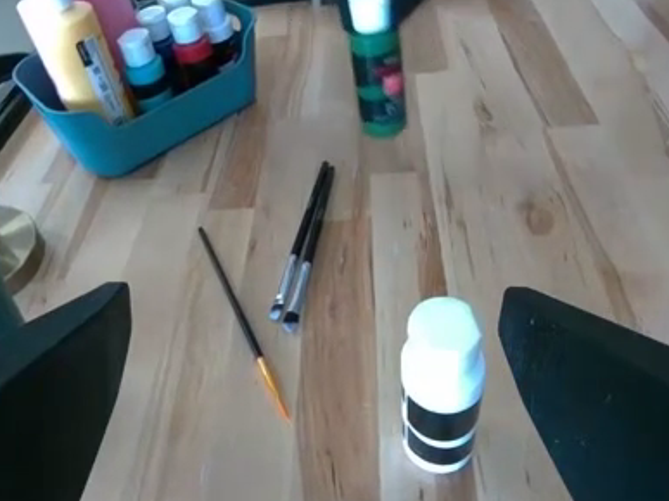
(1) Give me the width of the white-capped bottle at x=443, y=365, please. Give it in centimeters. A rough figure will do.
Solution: It measures about 3 centimeters.
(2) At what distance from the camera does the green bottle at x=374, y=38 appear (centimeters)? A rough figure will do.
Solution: It's 35 centimeters away.
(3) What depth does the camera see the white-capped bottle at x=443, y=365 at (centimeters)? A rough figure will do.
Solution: Maybe 21 centimeters.
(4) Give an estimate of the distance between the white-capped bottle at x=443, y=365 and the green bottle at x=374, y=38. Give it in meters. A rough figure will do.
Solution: The distance is about 0.22 meters.
